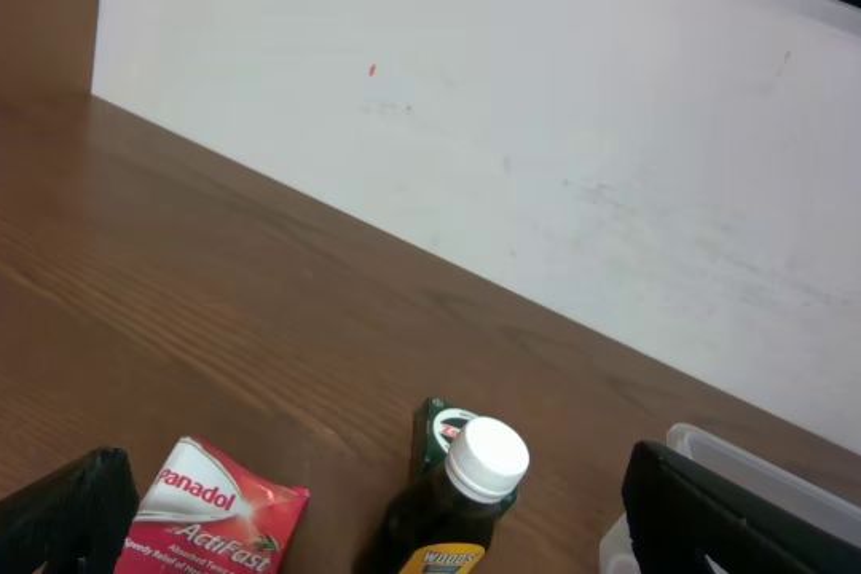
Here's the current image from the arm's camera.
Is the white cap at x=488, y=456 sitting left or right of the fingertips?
For the white cap at x=488, y=456, it's right.
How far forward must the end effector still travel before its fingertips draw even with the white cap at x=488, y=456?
Still 8 centimeters.
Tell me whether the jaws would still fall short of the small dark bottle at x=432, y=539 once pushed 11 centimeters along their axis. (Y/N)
N
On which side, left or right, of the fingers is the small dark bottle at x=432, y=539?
My answer: right.
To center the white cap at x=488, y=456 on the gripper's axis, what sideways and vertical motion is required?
Move the gripper 5 centimeters to the right and 8 centimeters down.
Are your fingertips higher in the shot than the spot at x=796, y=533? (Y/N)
Y.
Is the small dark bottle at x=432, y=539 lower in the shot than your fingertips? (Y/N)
Y.
